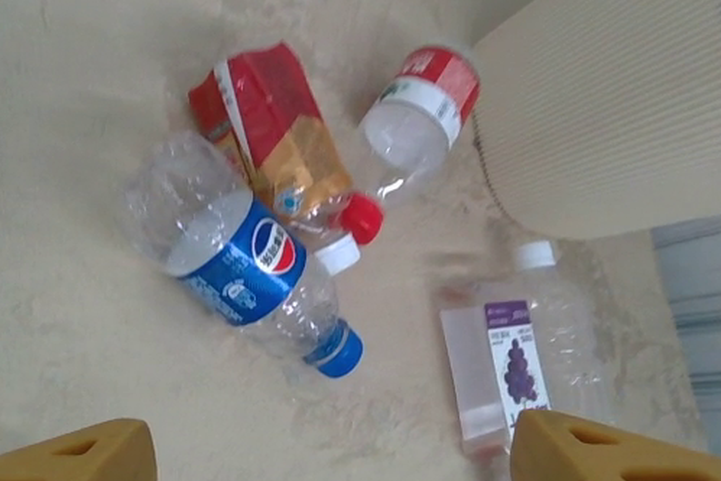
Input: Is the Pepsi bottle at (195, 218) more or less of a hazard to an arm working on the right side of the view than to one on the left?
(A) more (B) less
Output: (B)
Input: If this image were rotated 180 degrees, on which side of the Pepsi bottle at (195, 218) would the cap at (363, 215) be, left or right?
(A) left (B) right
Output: (A)
